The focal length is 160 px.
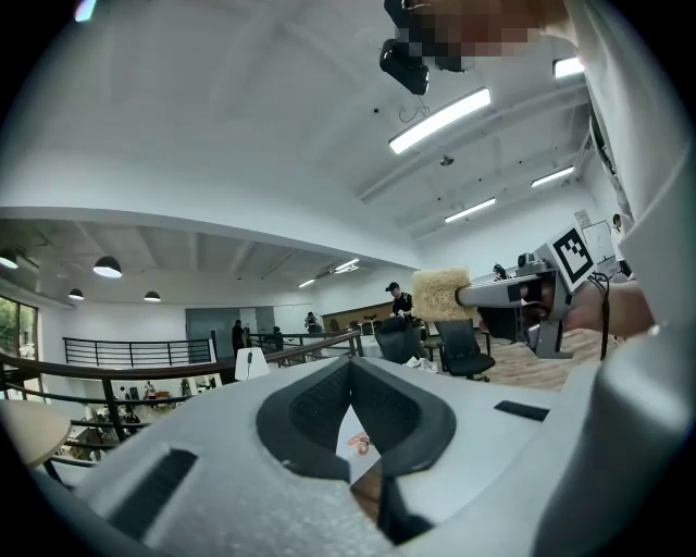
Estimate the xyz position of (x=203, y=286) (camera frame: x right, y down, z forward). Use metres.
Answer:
(-4.540, 0.302, 4.186)

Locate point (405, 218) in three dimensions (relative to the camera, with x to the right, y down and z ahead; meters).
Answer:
(1.434, -1.502, 3.929)

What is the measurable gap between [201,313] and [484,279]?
27.044 ft

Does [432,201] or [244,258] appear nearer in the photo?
[432,201]

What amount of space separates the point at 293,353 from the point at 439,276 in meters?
1.541

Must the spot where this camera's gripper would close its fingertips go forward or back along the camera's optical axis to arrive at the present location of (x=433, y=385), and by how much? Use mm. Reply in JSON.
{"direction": "back", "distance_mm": 51}

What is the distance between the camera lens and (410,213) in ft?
12.498

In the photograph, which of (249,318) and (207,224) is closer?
(207,224)

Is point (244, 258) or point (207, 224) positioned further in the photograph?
point (244, 258)

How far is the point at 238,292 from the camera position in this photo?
497.6 centimetres

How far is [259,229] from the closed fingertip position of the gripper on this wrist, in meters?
1.633

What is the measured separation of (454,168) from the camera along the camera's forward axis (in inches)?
96.76

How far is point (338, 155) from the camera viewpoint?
2.163m

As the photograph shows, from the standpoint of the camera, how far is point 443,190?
10.089 ft

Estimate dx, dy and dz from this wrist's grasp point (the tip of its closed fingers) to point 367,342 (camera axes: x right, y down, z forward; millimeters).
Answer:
(260, 898, 2188)

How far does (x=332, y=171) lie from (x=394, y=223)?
1.948 m

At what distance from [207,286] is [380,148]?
5853mm

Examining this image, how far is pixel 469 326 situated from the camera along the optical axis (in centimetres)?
177.4

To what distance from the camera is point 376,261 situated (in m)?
2.946

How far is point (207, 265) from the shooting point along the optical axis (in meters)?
4.182

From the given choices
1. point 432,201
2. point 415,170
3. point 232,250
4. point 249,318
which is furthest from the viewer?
point 249,318

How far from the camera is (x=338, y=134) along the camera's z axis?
6.028 feet

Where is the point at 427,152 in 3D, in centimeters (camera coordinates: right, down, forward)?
(122.5, -192.4, 204.2)

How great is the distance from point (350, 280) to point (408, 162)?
3.884 meters

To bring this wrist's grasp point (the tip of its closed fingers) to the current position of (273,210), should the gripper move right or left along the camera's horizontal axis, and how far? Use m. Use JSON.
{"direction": "left", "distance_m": 0.797}

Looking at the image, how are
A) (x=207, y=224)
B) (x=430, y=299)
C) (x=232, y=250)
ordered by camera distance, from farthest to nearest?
(x=232, y=250)
(x=207, y=224)
(x=430, y=299)

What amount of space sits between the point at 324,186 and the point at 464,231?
381.0 cm
